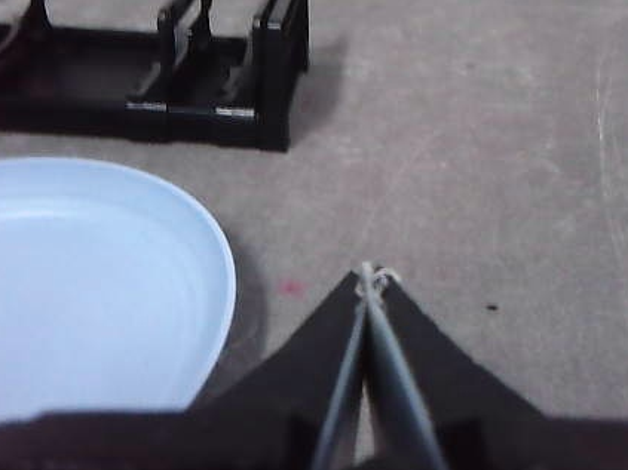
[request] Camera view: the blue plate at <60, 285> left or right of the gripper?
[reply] left
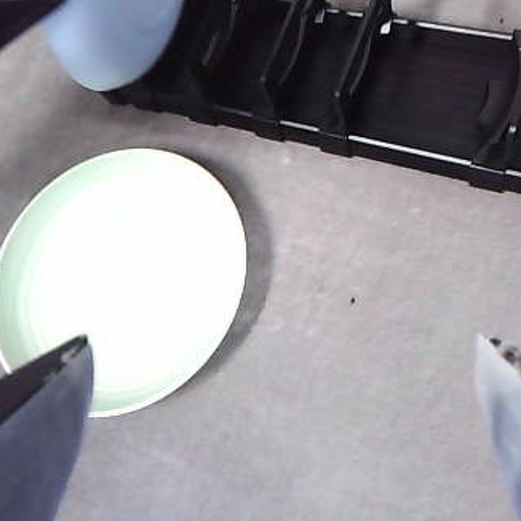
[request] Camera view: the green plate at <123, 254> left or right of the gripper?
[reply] left
